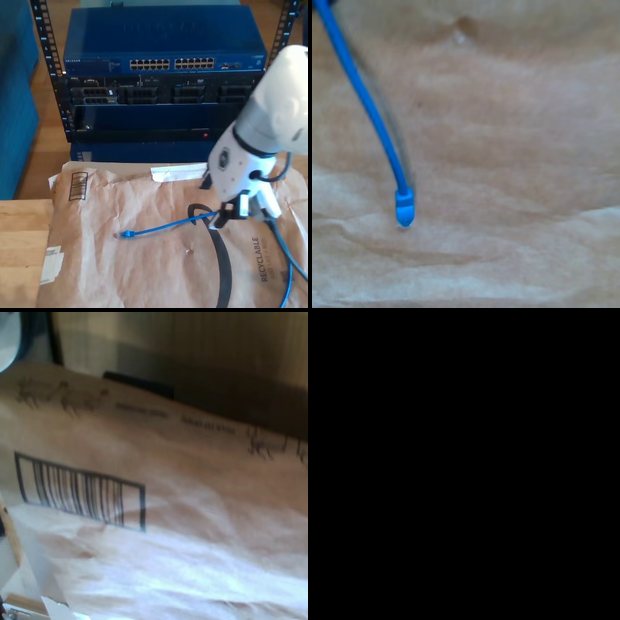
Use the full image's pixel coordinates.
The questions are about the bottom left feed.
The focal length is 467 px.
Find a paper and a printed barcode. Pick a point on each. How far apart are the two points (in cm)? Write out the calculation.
Paper: at (208, 566), depth ≈ 28.3 cm
Printed barcode: at (81, 490), depth ≈ 25.7 cm
Offset across the image ≈ 8.2 cm
Depth offset = 28.3 − 25.7 = 2.6 cm
Total distance = √(offset across the image² + depth offset²) = √(8.2² + 2.6²) = 8.6 cm
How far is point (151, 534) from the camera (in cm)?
27.0
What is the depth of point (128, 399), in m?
0.237
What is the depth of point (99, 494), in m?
0.255
